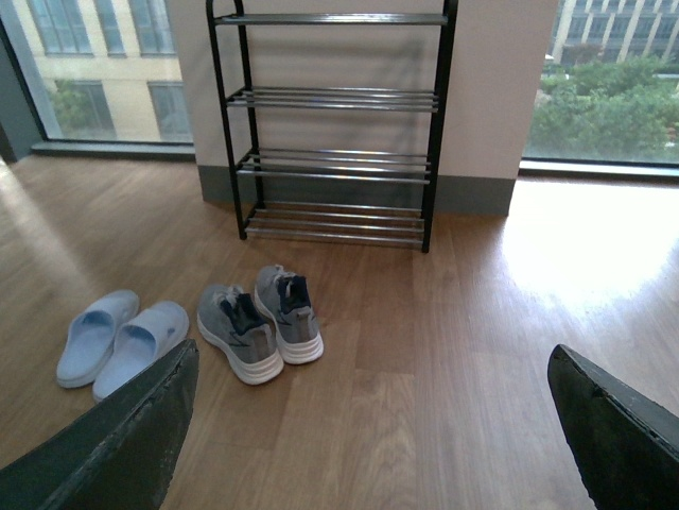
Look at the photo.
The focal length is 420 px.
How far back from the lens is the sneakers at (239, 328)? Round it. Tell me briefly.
From where the picture was taken, the sneakers at (239, 328) is about 69 cm away.

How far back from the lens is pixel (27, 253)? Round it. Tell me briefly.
From where the picture was taken, pixel (27, 253) is about 105 cm away.

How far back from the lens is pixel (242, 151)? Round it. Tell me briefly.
From where the picture was taken, pixel (242, 151) is about 118 cm away.

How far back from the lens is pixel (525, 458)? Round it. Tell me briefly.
From where the picture was taken, pixel (525, 458) is about 61 cm away.

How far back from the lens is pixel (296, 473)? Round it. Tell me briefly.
From where the picture was taken, pixel (296, 473) is about 59 cm away.

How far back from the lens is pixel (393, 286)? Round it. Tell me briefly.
From where the picture was taken, pixel (393, 286) is about 95 cm away.

